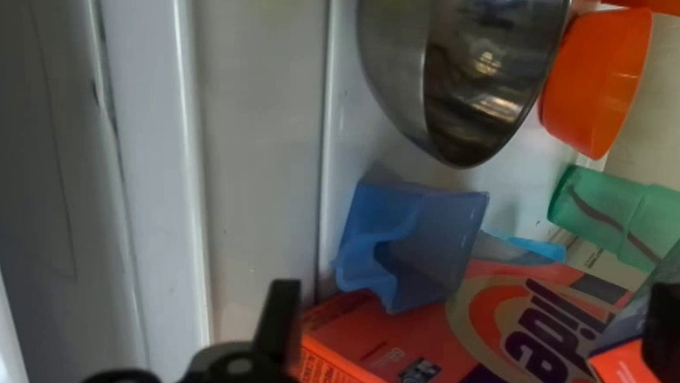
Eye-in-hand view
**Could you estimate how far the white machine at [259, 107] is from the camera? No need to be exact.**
about 252 mm

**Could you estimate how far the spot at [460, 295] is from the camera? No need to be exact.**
about 362 mm

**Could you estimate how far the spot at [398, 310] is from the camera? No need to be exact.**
about 327 mm

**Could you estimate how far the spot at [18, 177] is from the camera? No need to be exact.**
about 222 mm

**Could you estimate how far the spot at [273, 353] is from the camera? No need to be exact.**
about 122 mm

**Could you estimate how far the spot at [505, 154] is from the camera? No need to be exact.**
about 494 mm

